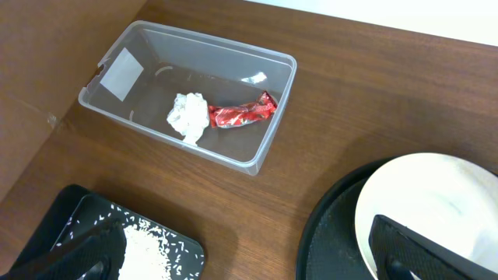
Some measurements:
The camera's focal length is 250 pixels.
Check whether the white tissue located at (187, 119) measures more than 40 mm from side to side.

yes

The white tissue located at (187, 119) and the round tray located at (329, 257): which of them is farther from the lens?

the white tissue

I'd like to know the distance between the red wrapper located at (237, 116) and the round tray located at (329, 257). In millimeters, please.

roughly 256 mm

